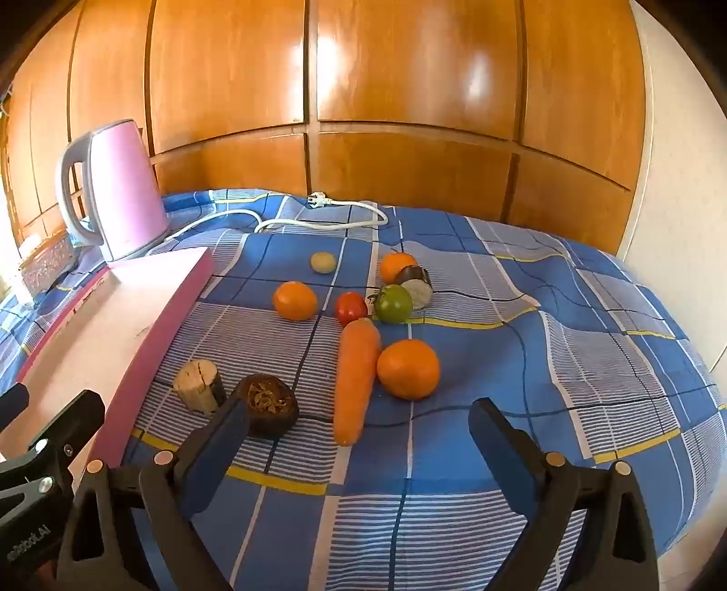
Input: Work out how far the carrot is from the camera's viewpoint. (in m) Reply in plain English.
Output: 0.189 m, roughly.
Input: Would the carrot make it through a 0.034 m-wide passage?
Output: yes
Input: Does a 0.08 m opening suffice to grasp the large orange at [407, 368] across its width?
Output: yes
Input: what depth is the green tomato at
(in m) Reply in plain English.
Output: I'd say 0.230 m.
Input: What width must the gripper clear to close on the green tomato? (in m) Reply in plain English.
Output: That'd be about 0.032 m.
